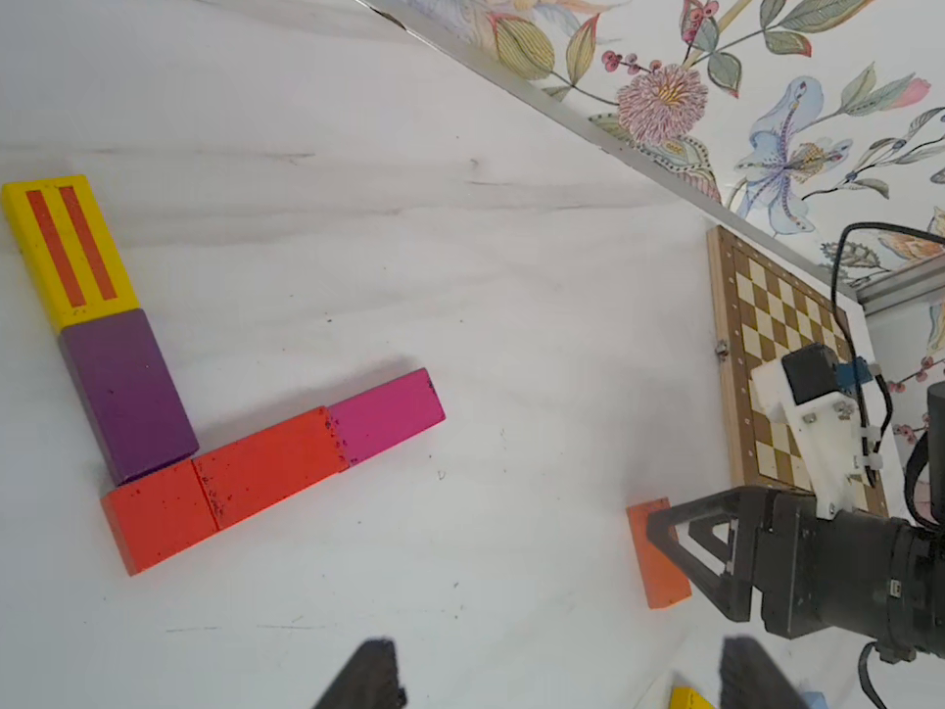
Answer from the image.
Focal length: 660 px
Tell me the sideways distance I'd have to cover to line up with the purple block at pixel (109, 348). Use a full sentence. Answer: The left/right displacement of the purple block at pixel (109, 348) relative to the tool tip is 6.9 inches left.
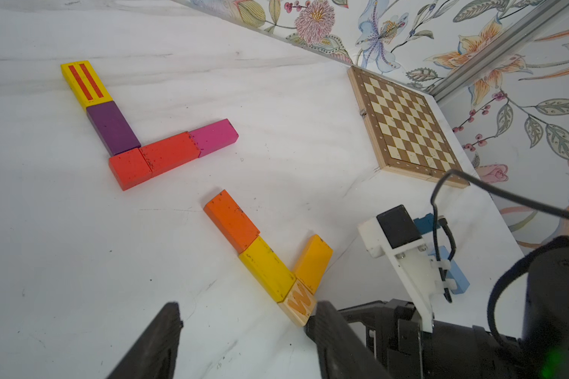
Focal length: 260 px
Tell me the sideways distance I'd have to cover to line up with the magenta block at pixel (215, 135). Use a full sentence. Answer: The left/right displacement of the magenta block at pixel (215, 135) relative to the tool tip is 1.6 inches left.
